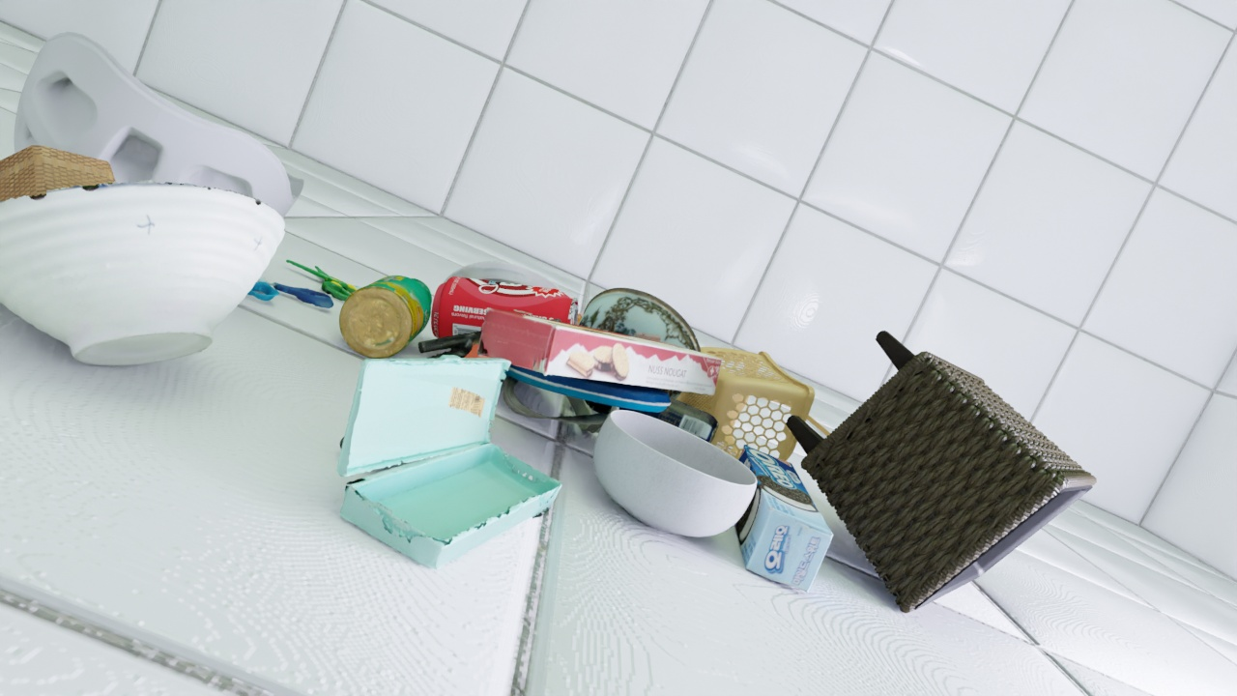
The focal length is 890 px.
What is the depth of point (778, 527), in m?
0.77
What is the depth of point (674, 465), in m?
0.68
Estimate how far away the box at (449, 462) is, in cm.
55.3
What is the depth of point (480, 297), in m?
0.88
